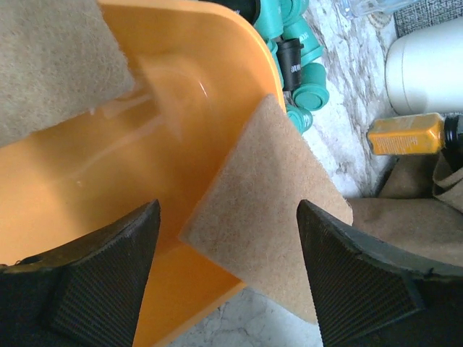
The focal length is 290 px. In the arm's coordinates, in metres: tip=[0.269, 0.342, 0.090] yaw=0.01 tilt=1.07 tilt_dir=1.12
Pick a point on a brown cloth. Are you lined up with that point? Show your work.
Brown cloth: at (243, 224)
Where the gripper would land if it went straight down: (222, 209)
Error right in the picture ≈ 0.013 m
Error up in the picture ≈ -0.009 m
Picture right, in the arm's axes = (cos(yaw), sin(yaw)) = (cos(0.01), sin(0.01)) = (1.000, 0.010)
Picture up, in the arm's axes = (-sin(yaw), cos(yaw)) = (-0.010, 1.000)
Move = error right × picture right + error up × picture up = 0.013 × (1.000, 0.010) + (-0.009) × (-0.010, 1.000) = (0.013, -0.009) m
Goal = tip + move = (0.269, 0.342) + (0.013, -0.009) = (0.282, 0.333) m
Length of the move = √(0.013² + (-0.009)²) = 0.016 m
Lined up (within 0.02 m)? 0.016 < 0.02, so yes
